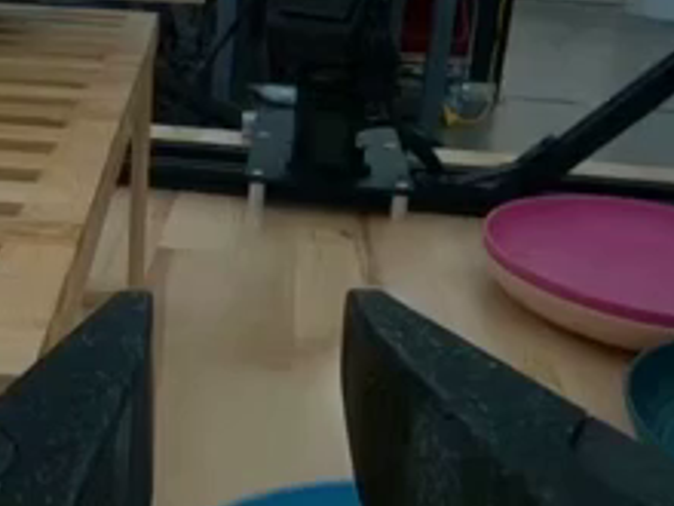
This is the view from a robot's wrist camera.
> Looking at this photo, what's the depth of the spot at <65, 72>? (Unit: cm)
Depth: 33.8 cm.
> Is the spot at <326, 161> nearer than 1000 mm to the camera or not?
yes
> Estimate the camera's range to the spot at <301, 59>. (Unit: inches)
I'd estimate 28.7 in.
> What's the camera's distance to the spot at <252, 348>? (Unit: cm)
Close to 53.2 cm.
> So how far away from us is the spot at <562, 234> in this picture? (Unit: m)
Around 0.687 m.
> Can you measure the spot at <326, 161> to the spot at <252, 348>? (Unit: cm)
Just about 25.7 cm.
